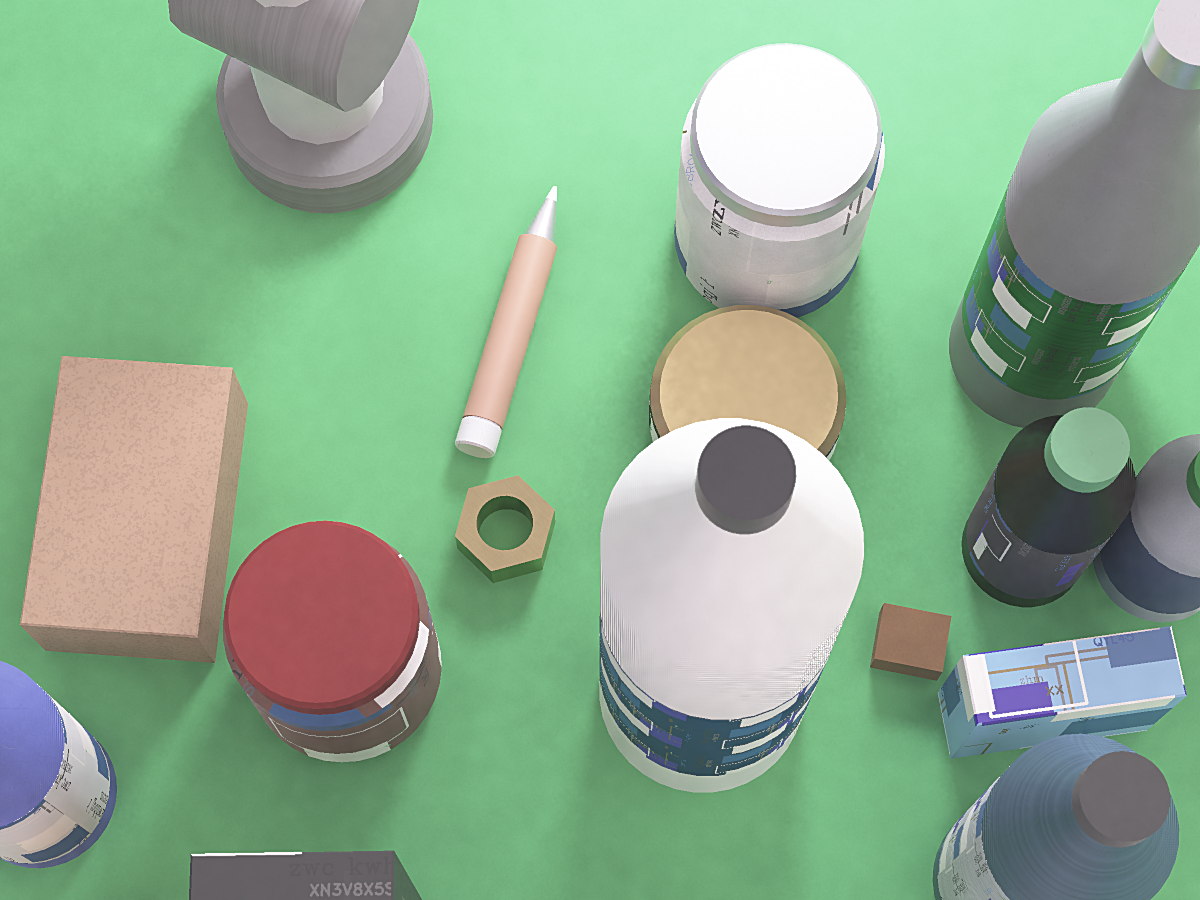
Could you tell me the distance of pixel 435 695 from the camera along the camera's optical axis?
0.98 m

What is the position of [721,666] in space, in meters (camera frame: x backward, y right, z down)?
(-0.753, 0.040, 0.071)

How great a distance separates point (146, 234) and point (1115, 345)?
1.434 feet

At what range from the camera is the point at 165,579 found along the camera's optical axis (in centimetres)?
95.4

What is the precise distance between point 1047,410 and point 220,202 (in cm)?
38.6

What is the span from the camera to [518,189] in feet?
3.48

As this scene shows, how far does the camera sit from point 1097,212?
834 millimetres

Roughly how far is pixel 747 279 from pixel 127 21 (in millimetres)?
328

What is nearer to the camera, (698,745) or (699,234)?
(698,745)

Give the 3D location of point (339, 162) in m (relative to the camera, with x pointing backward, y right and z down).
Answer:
(-1.028, -0.116, -0.128)

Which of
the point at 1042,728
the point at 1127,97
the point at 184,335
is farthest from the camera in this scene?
the point at 184,335

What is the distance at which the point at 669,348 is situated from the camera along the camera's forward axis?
3.287 ft

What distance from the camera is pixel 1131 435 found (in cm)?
102.5

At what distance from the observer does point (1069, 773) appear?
0.79 m

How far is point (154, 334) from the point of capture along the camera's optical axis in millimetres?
1039

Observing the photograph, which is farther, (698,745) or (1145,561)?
(1145,561)

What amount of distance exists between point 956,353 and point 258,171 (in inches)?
12.65
